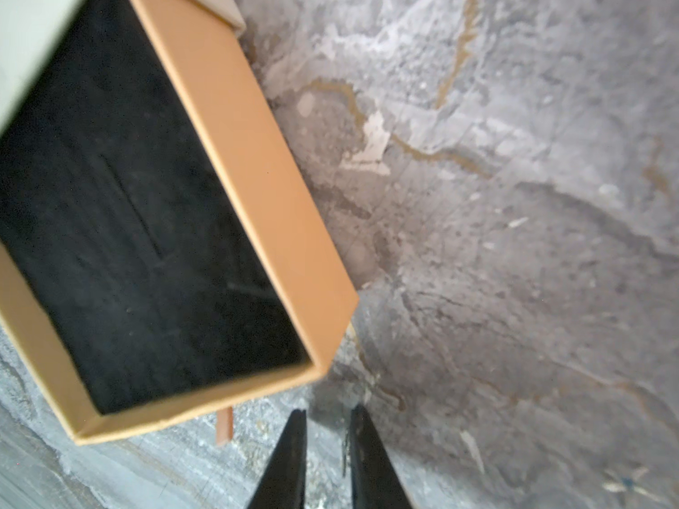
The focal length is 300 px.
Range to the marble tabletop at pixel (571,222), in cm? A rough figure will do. 7 centimetres
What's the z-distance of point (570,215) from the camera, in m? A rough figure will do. 0.07 metres
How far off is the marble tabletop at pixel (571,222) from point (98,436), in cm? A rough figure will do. 13 centimetres
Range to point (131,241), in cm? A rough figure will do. 7 centimetres
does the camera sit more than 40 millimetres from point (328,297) yes
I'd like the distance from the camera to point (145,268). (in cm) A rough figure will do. 7 centimetres
